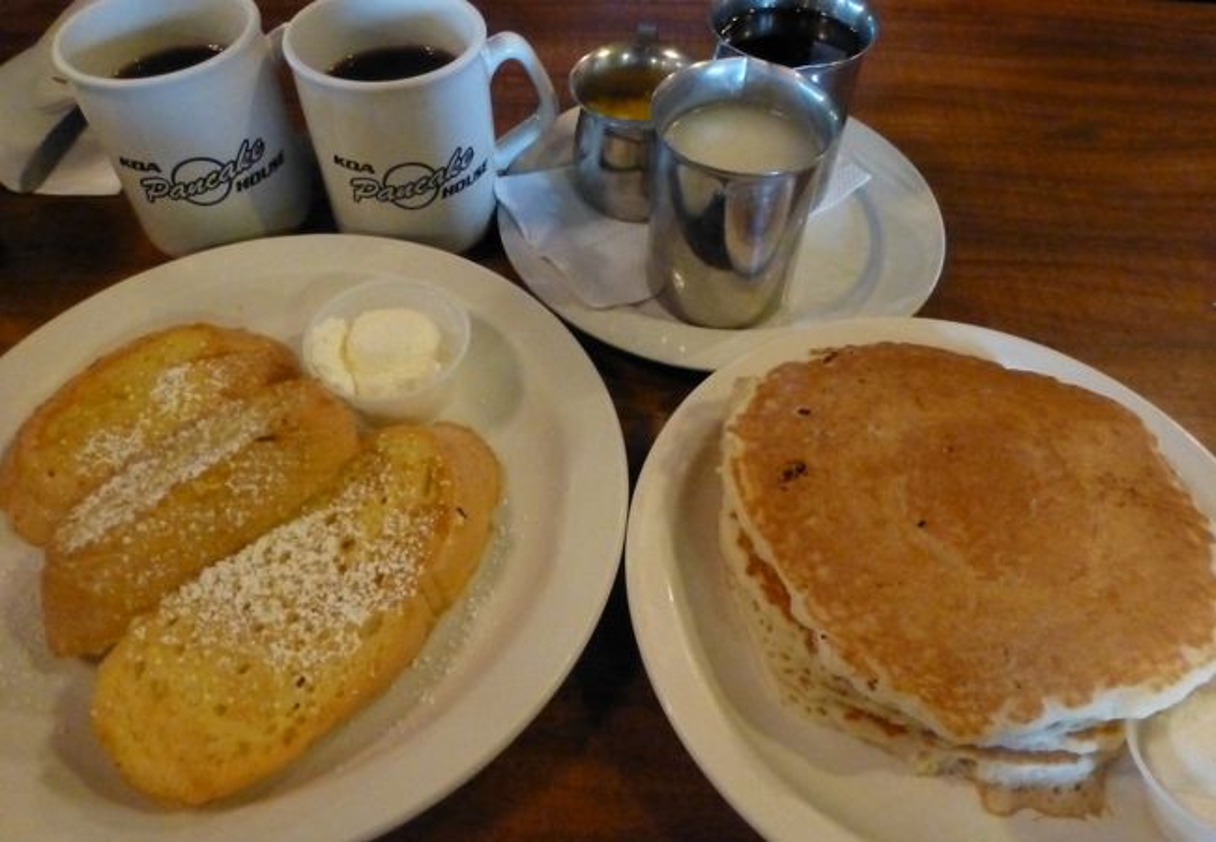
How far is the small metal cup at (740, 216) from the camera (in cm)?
41.5
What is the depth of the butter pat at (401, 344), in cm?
39.9
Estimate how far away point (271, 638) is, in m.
0.328
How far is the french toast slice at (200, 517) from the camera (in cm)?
34.5
